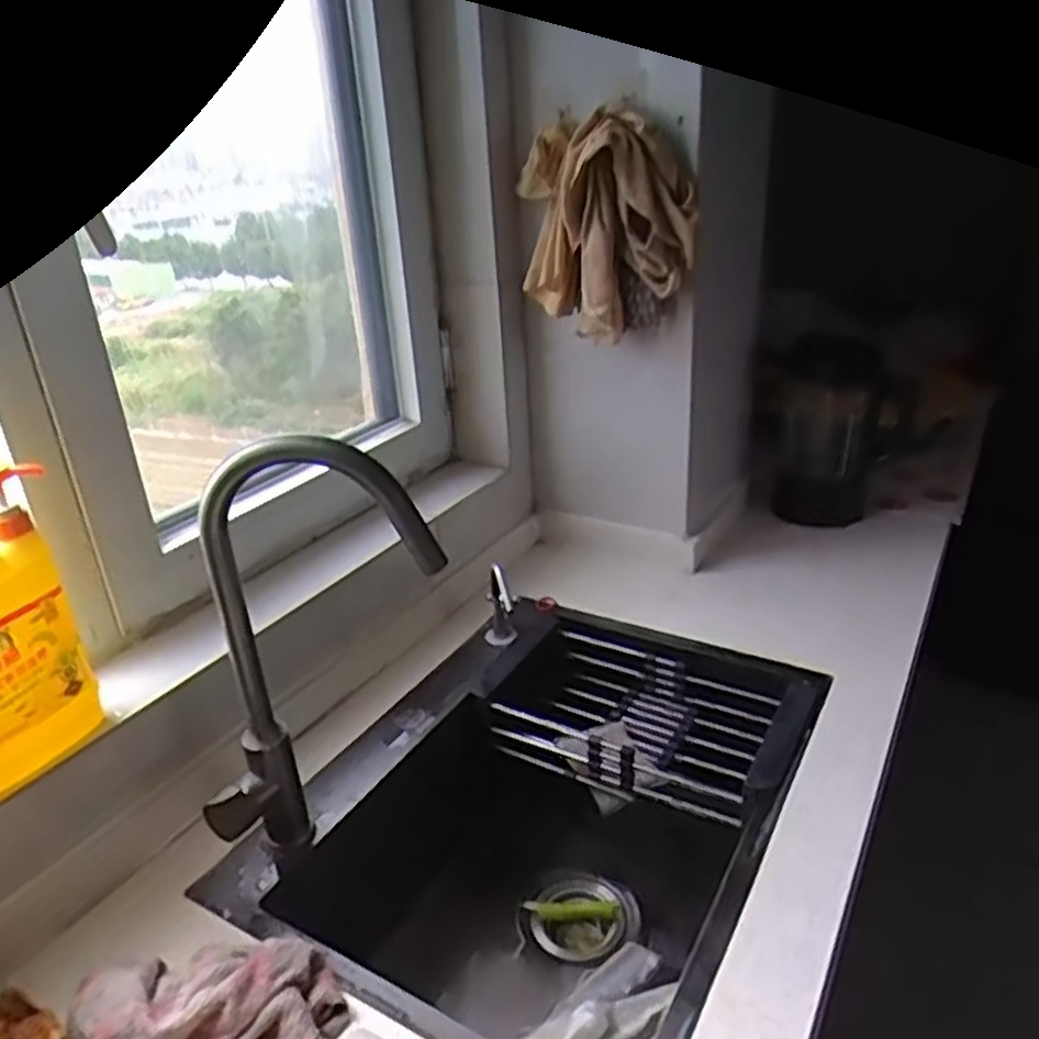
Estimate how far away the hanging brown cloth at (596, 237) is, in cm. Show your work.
Edge pixels: (612, 103), (612, 343)
Actual size ≈ 30.0 cm
Size in the image = 343 - 103 = 240 px
Focal length ≈ 820 px
Depth = focal length * actual size / size in the image = 820 * 30.0 / 240 = 102.5 cm
